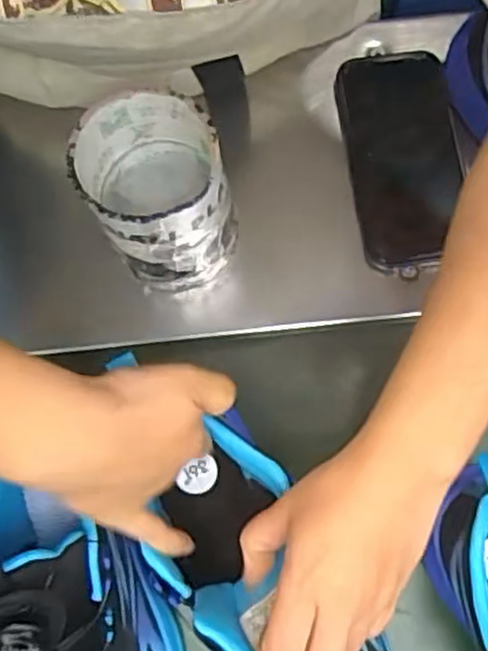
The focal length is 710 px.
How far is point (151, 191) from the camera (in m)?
0.400
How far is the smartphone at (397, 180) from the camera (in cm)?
50.8
